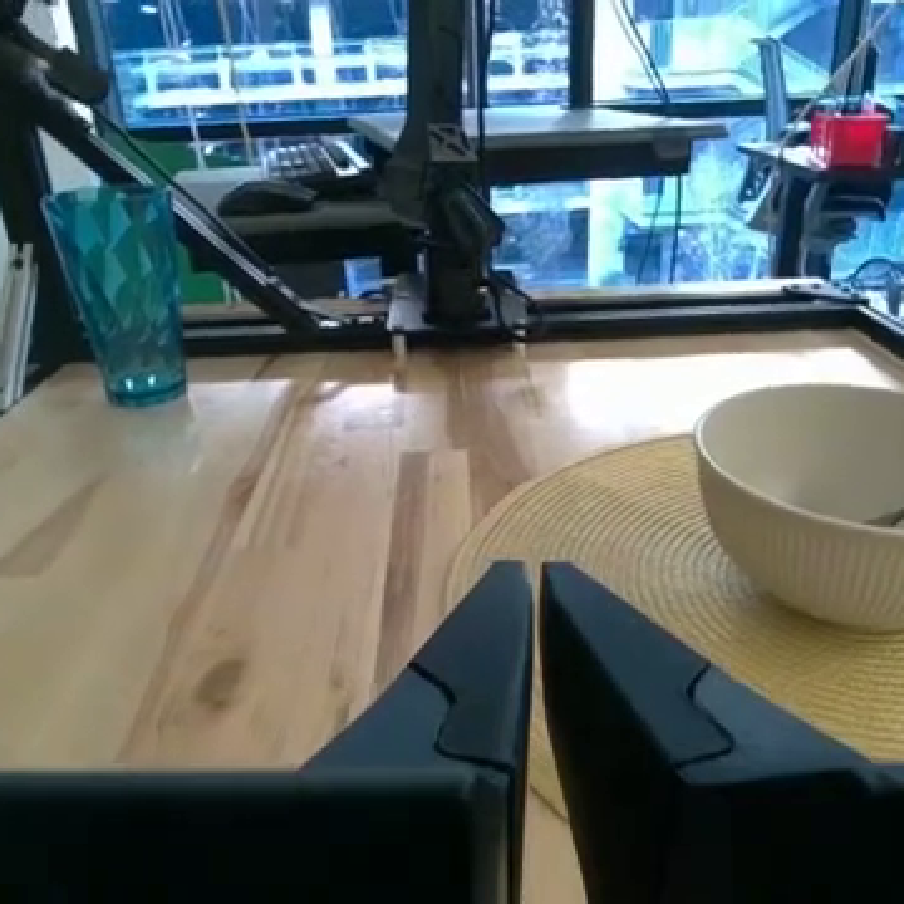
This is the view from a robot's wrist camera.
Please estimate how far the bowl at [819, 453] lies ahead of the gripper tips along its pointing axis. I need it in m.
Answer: 0.295 m.
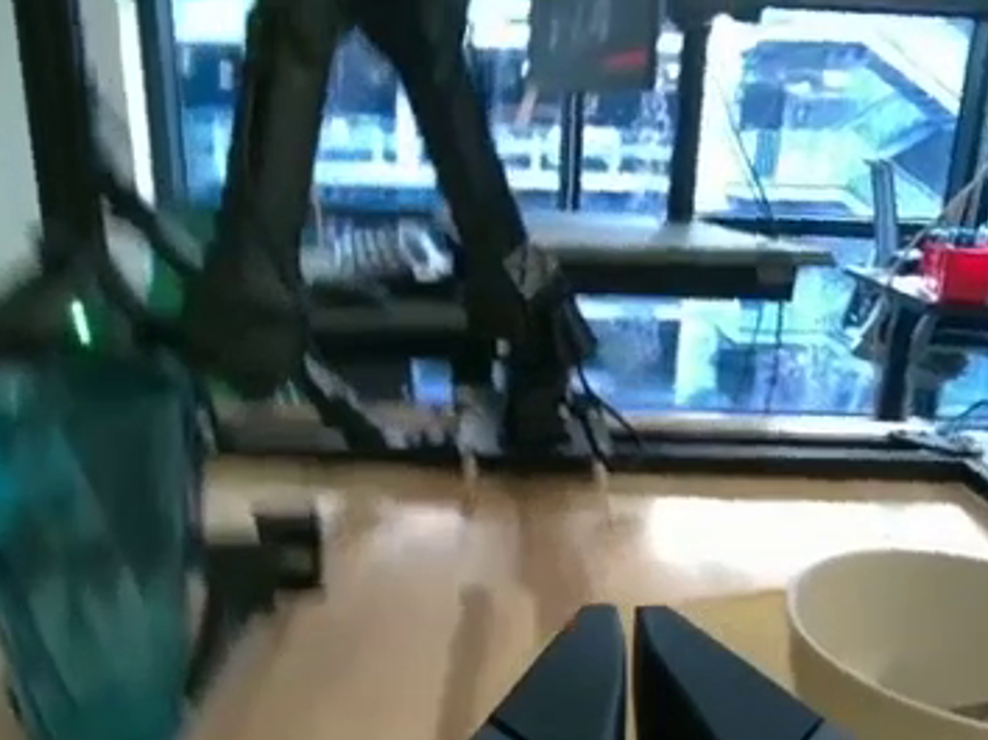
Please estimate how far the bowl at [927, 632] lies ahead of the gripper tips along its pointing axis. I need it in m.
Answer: 0.279 m.
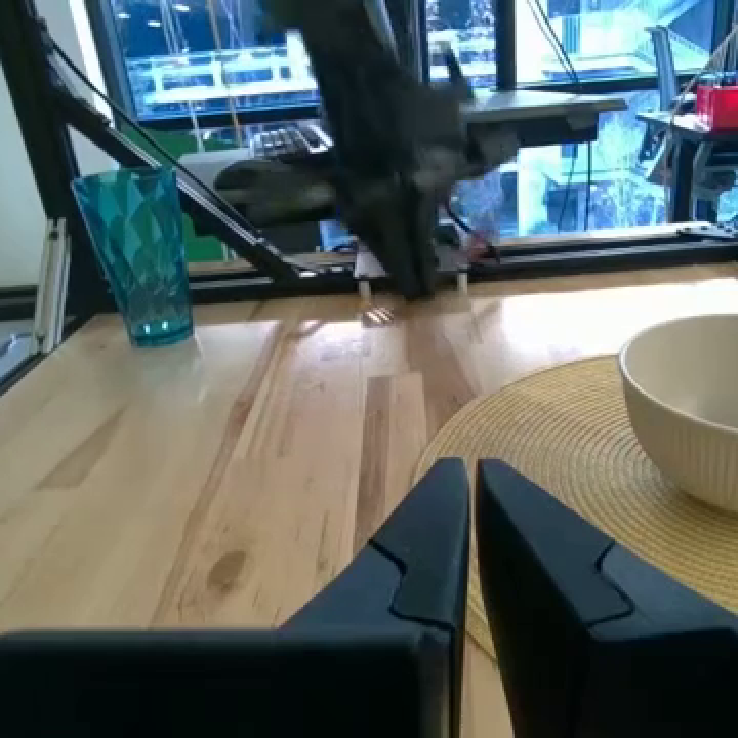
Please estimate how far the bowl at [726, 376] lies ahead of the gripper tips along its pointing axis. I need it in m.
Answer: 0.291 m.
